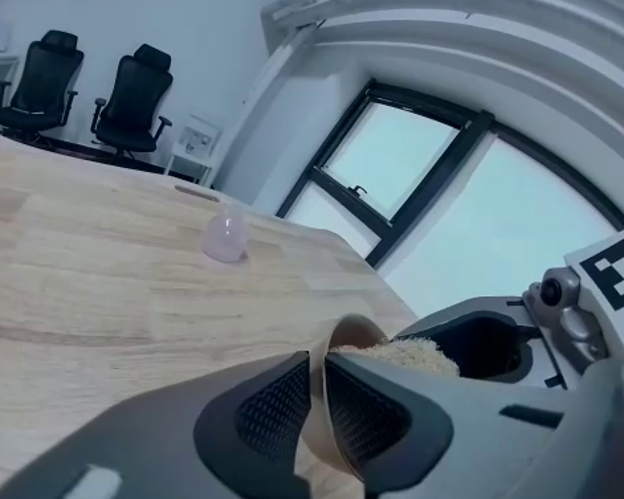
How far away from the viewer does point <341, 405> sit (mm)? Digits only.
86
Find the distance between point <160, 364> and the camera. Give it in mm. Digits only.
145
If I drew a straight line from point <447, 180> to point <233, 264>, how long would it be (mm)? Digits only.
1116
